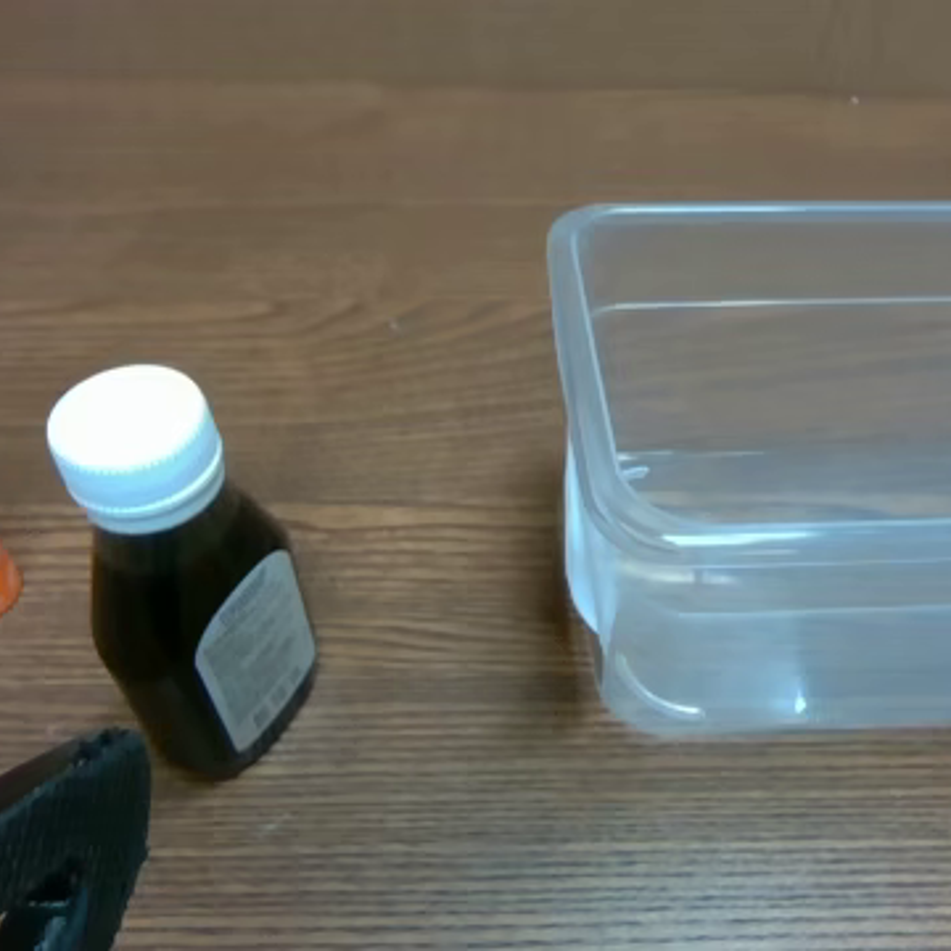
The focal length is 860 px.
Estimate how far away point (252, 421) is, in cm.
32.6
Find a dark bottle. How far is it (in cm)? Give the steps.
Position in the image: (202, 630)
Edge pixels: (93, 594), (287, 542)
Size in pixels = √((287 - 93)² + (594 - 542)²) = 201 px
Actual size ≈ 4.3 cm
Depth = focal length × actual size / size in pixels = 860 × 4.3 / 201 = 18.4 cm
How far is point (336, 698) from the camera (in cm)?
24.6
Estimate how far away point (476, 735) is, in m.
0.240
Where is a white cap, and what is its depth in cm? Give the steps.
Position in the image: (133, 431)
Edge pixels: (107, 370), (166, 526)
Size in pixels = √((166 - 107)² + (526 - 370)²) = 167 px
Actual size ≈ 3.4 cm
Depth = focal length × actual size / size in pixels = 860 × 3.4 / 167 = 17.5 cm
